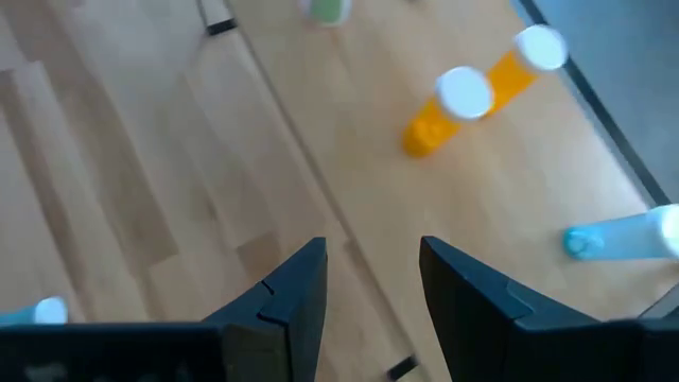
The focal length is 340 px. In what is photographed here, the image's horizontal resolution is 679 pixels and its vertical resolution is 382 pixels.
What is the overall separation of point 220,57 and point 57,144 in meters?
0.172

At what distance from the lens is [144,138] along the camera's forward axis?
1.080 ft

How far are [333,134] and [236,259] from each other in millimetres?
176

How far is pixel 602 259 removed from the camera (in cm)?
20.8

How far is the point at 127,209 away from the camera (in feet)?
1.022

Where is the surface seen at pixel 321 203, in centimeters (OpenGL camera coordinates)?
(-2.4, -1.3, -34.9)

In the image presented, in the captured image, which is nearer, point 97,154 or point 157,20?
point 97,154

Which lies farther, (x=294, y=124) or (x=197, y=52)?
(x=197, y=52)

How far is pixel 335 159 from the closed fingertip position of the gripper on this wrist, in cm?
10.4

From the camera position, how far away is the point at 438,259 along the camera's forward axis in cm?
8.9

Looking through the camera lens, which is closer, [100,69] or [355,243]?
[355,243]

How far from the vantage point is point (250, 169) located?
1.125 feet

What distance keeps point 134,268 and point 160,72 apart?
19.5 centimetres

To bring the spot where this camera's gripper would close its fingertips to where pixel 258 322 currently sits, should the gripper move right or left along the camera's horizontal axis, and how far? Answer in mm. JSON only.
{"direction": "left", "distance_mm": 25}

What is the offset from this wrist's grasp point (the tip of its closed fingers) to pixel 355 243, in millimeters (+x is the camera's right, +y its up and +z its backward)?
(-5, -12, -87)

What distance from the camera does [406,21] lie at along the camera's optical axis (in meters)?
0.242

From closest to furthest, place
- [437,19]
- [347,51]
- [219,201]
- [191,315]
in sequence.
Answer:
[347,51], [437,19], [191,315], [219,201]

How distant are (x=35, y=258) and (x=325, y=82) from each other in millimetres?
289

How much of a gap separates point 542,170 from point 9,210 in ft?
1.409

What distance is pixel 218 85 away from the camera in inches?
14.04

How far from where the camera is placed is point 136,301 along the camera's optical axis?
29.5 centimetres

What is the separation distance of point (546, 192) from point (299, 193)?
0.216 m

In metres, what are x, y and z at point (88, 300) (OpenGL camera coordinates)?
(-0.218, -0.094, -0.288)

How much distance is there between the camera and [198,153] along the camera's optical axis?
33.6 cm

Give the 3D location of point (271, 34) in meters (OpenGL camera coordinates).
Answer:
(-0.048, 0.099, -0.218)

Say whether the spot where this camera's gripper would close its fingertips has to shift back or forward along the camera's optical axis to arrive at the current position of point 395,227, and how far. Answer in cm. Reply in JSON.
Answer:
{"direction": "forward", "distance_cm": 9.3}

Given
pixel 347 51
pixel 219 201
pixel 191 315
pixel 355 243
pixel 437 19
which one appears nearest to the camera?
pixel 355 243
